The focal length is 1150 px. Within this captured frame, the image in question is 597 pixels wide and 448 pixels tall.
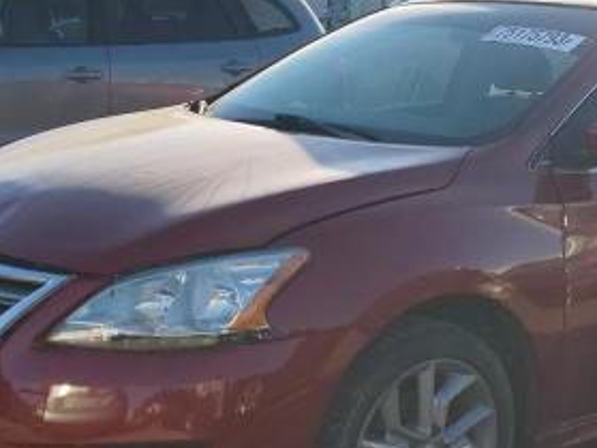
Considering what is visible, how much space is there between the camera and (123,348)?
2792mm

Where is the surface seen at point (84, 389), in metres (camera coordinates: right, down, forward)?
(-0.50, 0.39, 2.77)

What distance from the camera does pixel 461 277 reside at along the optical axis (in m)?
3.11

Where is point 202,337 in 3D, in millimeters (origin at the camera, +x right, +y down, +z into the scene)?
(-230, 273, 2789)

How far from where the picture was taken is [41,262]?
2938mm

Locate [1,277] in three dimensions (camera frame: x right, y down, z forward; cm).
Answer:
(-75, 14, 299)

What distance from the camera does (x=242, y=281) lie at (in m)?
2.84

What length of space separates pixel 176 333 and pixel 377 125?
1213mm

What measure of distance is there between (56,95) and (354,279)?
17.2 feet

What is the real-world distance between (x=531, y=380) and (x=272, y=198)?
3.27 ft

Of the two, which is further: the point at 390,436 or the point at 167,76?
the point at 167,76

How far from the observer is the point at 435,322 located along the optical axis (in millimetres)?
3130

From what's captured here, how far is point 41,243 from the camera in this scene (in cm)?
299

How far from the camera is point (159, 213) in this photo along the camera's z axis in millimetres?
2991

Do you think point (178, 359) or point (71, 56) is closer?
point (178, 359)

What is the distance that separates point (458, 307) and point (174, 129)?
1217 mm

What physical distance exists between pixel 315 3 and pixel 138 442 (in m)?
31.0

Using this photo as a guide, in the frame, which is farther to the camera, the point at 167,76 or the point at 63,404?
the point at 167,76

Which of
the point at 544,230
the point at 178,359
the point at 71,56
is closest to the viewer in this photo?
the point at 178,359

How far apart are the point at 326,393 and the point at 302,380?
0.28 ft

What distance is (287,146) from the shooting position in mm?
3506

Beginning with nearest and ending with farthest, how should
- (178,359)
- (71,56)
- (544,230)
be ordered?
(178,359), (544,230), (71,56)

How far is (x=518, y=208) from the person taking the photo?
3298 millimetres
